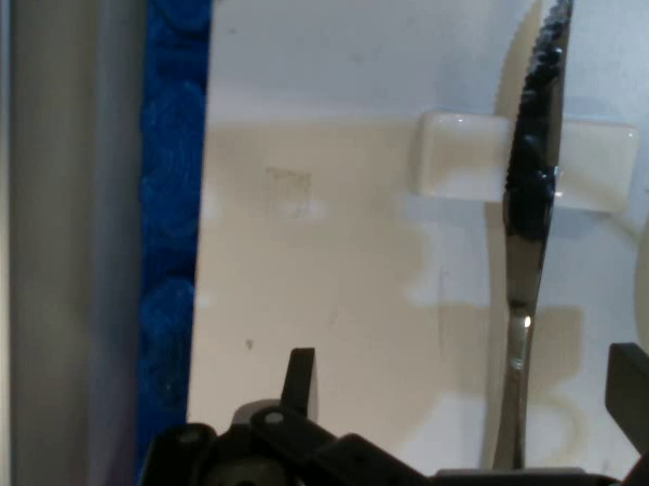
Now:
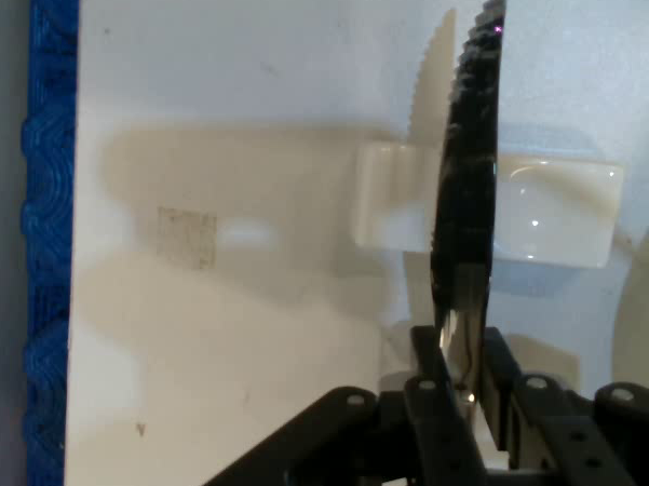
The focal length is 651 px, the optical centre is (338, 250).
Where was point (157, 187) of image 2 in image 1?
[265, 151]
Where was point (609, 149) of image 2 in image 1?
[631, 116]
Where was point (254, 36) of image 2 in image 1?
[342, 31]
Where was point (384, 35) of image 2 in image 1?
[446, 27]
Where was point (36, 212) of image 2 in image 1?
[151, 183]
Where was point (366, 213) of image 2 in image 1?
[429, 169]
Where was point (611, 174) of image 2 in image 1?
[630, 135]
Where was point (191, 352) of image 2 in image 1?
[290, 282]
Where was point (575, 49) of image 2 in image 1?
[602, 35]
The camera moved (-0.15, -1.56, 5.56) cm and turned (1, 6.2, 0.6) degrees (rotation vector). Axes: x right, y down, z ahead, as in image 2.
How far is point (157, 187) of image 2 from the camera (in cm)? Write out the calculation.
Match in image 1: (265, 151)
Lens distortion: small
Corrected for the turn = (265, 151) rotated by (-1, -6.2, -0.6) degrees = (192, 162)
Shift in x = 192 - 157 = 35 px
Pixels from centre = 192 - 338 = -146 px
Depth = (focal length * move right - pixels from centre * move ahead) / shift = (651 * (-0.15) - (-146) * 5.56) / 35 = (-97.65 - (-811.76)) / 35 = 714.11 / 35 = 20.4 cm
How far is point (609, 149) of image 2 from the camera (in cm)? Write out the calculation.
Match in image 1: (631, 116)
Lens distortion: small
Corrected for the turn = (631, 116) rotated by (-1, -6.2, -0.6) degrees = (548, 130)
Shift in x = 548 - 609 = -61 px
Pixels from centre = 548 - 338 = 210 px
Depth = (focal length * move right - pixels from centre * move ahead) / shift = (651 * (-0.15) - 210 * 5.56) / (-61) = (-97.65 - 1167.6) / (-61) = -1265.25 / (-61) = 20.7 cm
